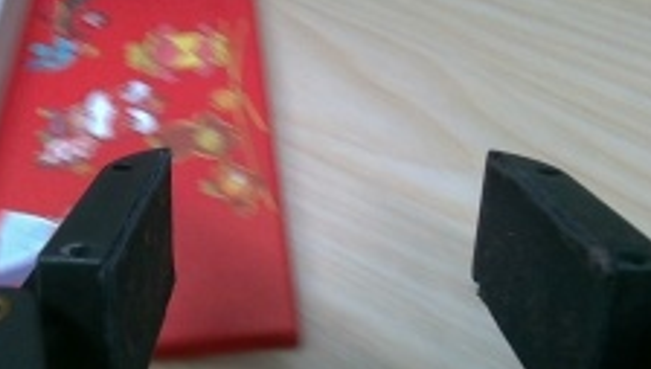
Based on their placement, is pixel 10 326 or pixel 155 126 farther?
pixel 155 126

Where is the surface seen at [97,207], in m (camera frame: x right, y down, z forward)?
(-0.028, 0.003, 0.076)

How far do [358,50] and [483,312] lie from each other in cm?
8.0

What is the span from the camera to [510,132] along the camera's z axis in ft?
0.539

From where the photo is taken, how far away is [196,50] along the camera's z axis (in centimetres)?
15.8

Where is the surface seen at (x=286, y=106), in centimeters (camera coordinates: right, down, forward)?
(-1.1, -2.1, 16.4)

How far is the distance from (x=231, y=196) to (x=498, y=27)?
101mm

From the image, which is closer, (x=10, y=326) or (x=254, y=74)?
(x=10, y=326)

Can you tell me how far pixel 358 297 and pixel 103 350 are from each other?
7.5 centimetres

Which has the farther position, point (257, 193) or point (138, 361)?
point (257, 193)

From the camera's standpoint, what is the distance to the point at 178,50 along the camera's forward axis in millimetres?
157

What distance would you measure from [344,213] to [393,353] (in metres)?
0.033

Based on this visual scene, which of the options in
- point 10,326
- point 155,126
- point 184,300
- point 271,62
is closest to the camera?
point 10,326

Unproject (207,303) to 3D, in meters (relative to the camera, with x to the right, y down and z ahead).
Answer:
(-0.022, 0.022, 0.119)

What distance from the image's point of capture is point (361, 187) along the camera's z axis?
0.151 m

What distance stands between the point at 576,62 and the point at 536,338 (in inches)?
4.63

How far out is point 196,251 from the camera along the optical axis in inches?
4.93

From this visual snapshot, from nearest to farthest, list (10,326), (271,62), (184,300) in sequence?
1. (10,326)
2. (184,300)
3. (271,62)

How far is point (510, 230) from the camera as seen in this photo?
3.58 inches

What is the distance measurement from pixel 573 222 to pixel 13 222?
0.105 metres

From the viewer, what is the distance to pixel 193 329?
4.58 inches

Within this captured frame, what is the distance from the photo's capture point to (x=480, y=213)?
0.100 metres

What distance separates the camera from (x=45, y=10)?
0.164 m
